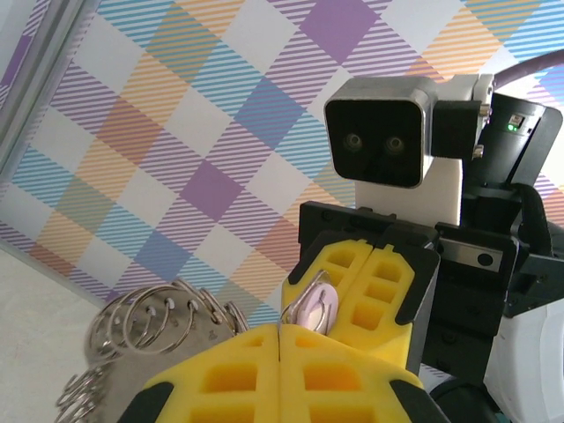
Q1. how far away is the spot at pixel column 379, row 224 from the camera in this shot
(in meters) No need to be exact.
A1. 0.17 meters

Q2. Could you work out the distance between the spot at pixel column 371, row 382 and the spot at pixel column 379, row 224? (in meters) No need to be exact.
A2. 0.11 meters

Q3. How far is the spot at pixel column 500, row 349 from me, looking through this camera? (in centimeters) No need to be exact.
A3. 29 centimeters

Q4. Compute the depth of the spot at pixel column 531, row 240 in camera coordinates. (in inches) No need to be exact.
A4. 9 inches

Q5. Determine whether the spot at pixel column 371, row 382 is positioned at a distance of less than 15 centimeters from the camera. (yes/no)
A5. yes

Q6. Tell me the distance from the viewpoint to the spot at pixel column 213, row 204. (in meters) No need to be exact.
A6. 0.65 meters

